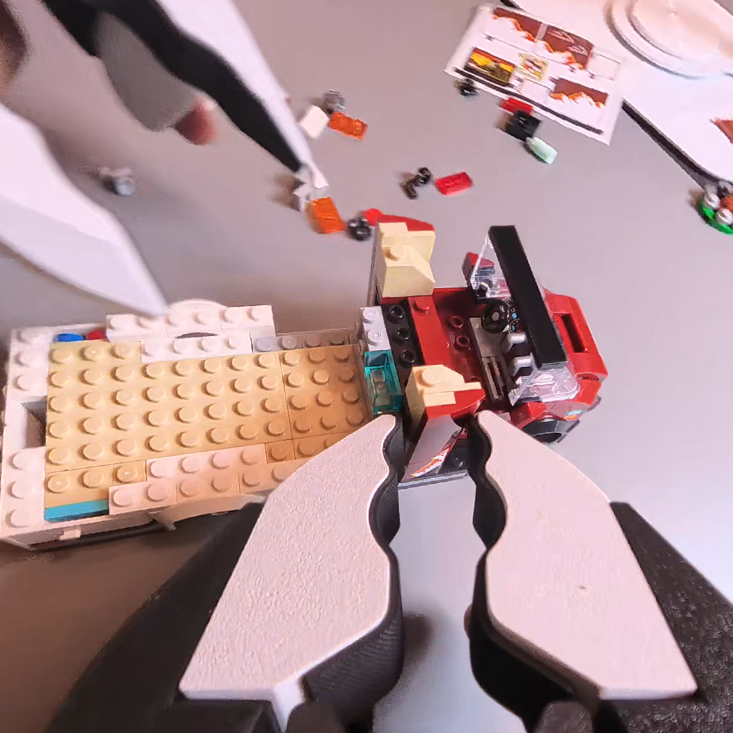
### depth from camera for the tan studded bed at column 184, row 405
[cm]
about 15.6 cm

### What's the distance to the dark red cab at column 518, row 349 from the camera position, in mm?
about 142 mm

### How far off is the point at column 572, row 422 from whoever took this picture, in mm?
about 151 mm

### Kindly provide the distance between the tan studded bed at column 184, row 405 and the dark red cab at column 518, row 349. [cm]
about 10.1 cm

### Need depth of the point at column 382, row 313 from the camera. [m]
about 0.154 m

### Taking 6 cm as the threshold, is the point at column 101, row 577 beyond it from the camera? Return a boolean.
true

